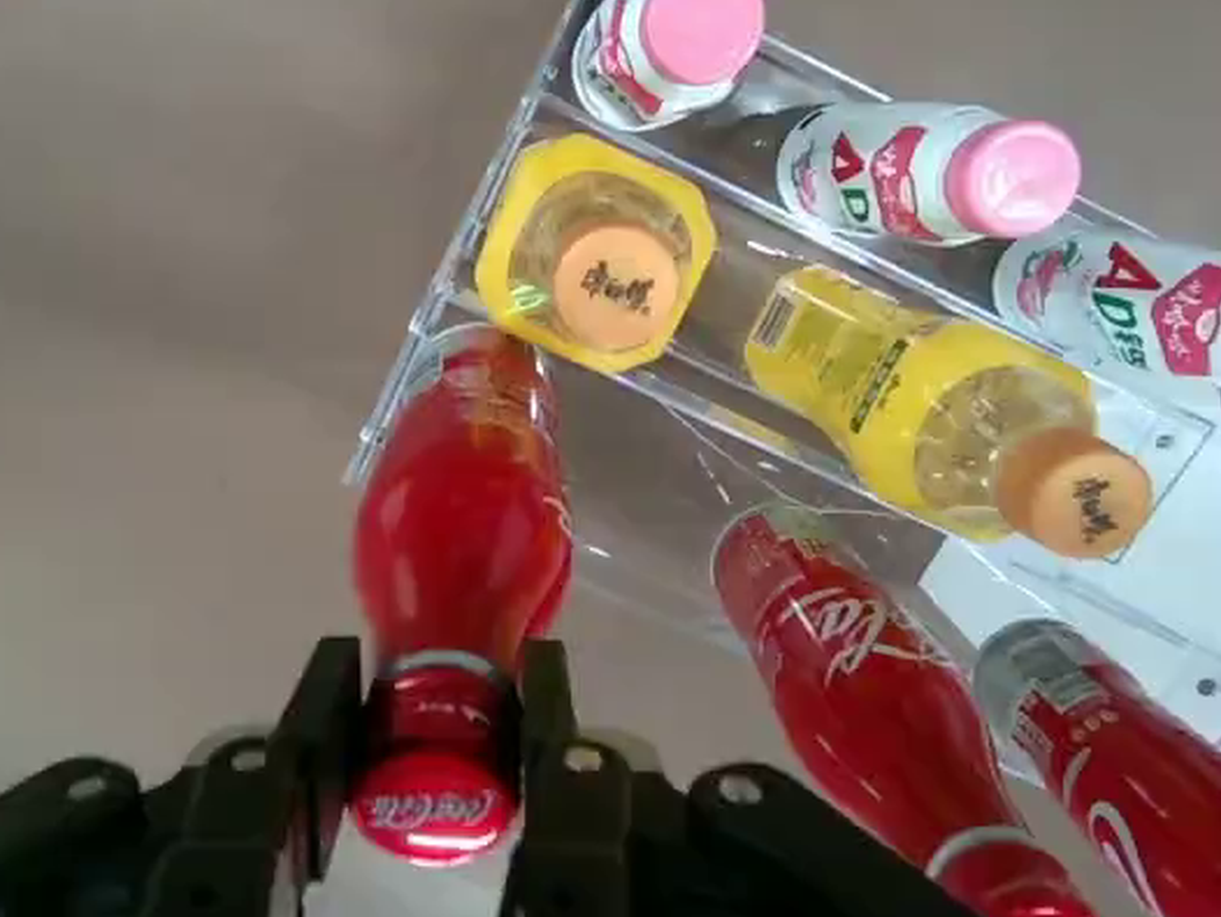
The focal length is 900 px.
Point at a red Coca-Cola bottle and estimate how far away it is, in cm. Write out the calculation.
Position in the image: (883, 718)
Edges: (820, 781), (968, 698)
Span in pixels = √((968 − 820)² + (781 − 698)²) = 170 px
Real span ≈ 4.4 cm
Distance from the camera = focal length × real span ÷ span in pixels = 900 × 4.4 ÷ 170 = 23.3 cm
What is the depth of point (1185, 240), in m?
0.498
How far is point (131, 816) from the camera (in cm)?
10.4
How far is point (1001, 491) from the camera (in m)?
0.236
